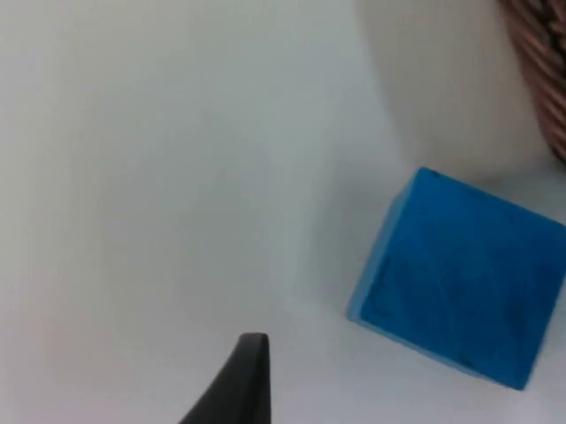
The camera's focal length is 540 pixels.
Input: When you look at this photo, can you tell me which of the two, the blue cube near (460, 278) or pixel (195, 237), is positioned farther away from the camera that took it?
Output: Pixel (195, 237)
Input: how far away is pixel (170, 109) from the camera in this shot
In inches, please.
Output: 8.6 inches
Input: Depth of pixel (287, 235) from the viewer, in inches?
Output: 8.2 inches
